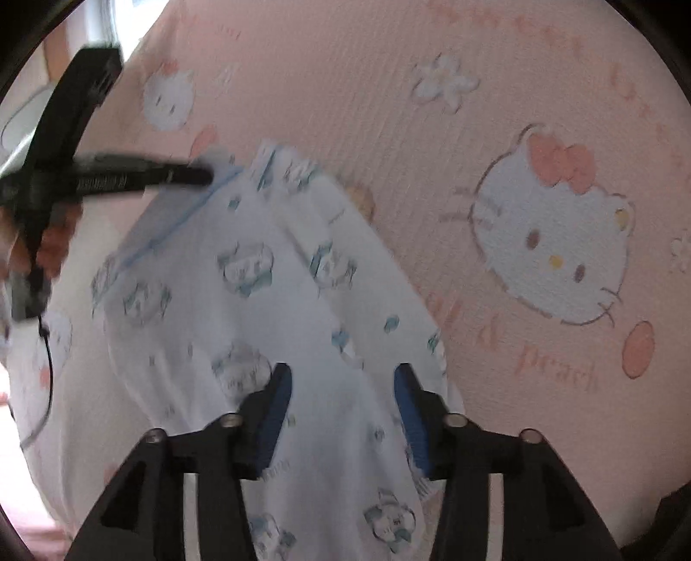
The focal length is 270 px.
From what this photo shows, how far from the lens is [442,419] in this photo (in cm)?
8.1

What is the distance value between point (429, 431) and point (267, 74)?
0.38 meters

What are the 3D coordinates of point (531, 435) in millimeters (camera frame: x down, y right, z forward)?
(48, 64, 64)

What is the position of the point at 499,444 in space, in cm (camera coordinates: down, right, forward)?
(4.9, 5.2, 6.6)

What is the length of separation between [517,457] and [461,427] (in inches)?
0.92

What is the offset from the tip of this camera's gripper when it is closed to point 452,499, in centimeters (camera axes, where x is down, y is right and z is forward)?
(1.4, 2.6, -8.2)

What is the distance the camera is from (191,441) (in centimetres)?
6.7

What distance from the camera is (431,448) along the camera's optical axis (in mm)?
71

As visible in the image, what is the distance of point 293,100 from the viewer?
0.23 m

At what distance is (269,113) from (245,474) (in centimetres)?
31.6

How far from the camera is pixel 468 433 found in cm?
7.2

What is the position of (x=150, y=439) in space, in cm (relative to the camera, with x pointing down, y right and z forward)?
(5.0, -6.6, 6.3)

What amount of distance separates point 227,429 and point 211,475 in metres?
0.02

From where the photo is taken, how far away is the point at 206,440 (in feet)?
0.23

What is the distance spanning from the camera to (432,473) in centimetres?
6.5

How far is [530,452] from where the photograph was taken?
57 mm

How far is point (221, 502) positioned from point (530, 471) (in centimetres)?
8.5

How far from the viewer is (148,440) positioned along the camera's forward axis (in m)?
0.06
